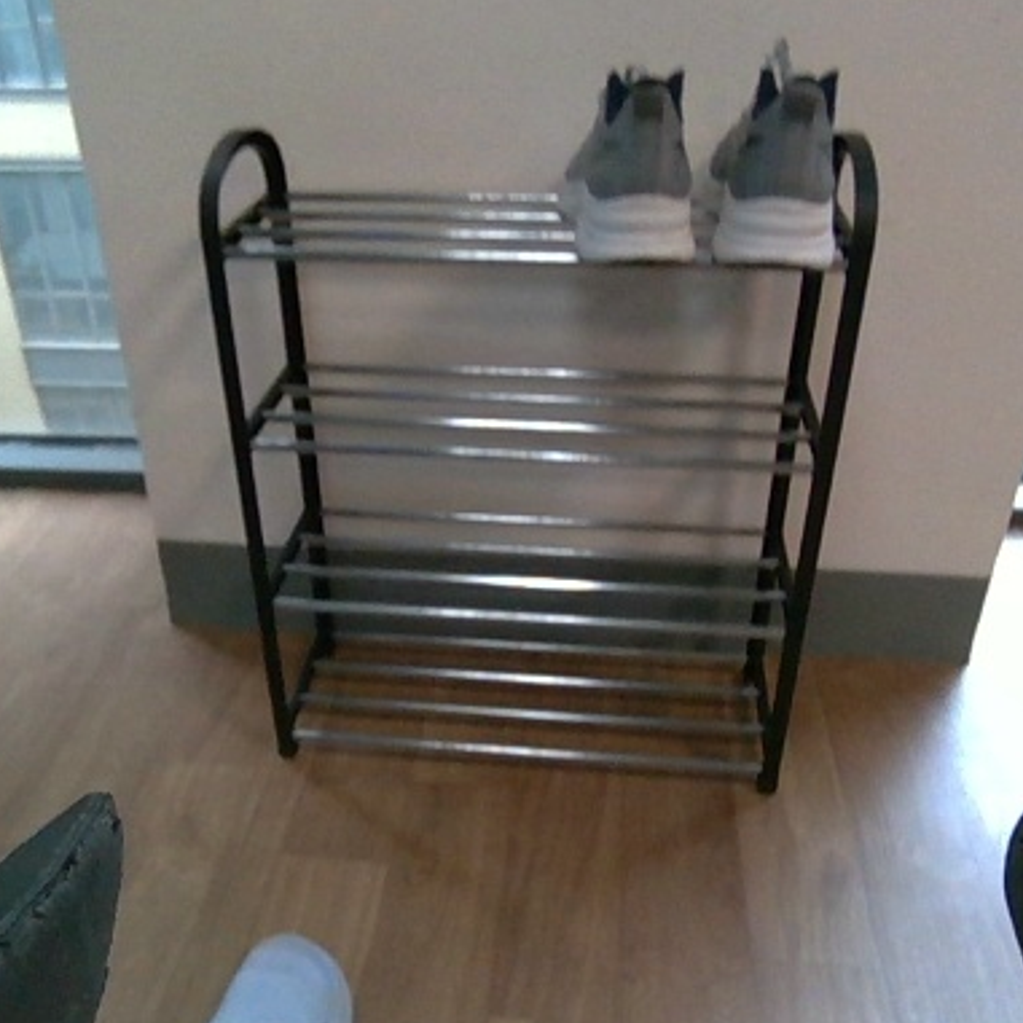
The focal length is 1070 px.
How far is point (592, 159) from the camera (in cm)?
73.2
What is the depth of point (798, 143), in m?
0.68
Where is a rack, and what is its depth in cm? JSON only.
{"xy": [468, 675], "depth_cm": 112.6}
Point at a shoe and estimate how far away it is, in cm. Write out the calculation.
Pixel: (629, 175)
Opposite edges: (622, 74), (629, 259)
Span in the image = sqrt((629 - 622)**2 + (259 - 74)**2) = 185 px
Actual span ~ 13.4 cm
Distance = focal length * actual span / span in the image = 1070 * 13.4 / 185 = 77.5 cm
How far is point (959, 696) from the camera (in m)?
1.14
